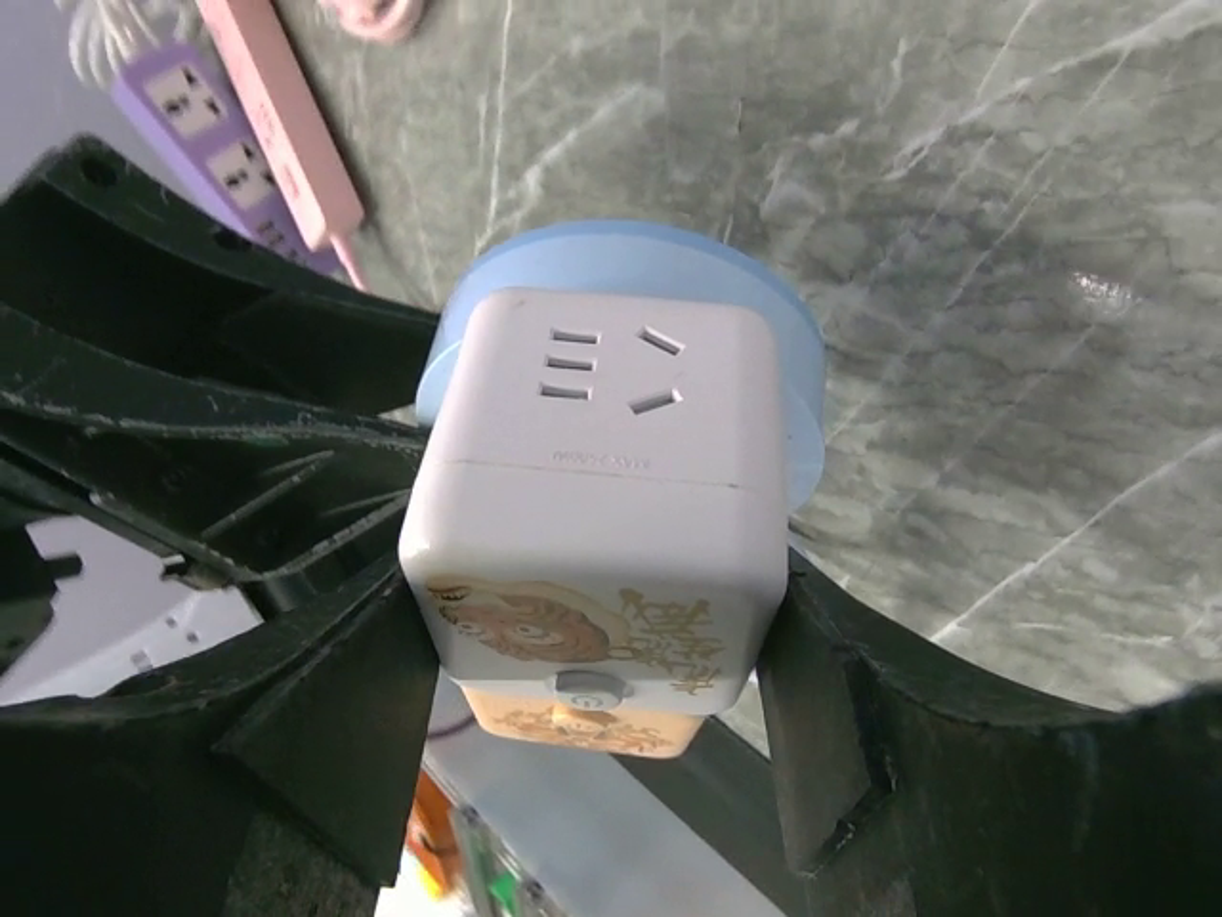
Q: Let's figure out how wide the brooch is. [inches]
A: brooch not visible
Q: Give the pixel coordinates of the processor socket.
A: not in frame
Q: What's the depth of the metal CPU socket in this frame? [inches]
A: can't see any metal CPU socket
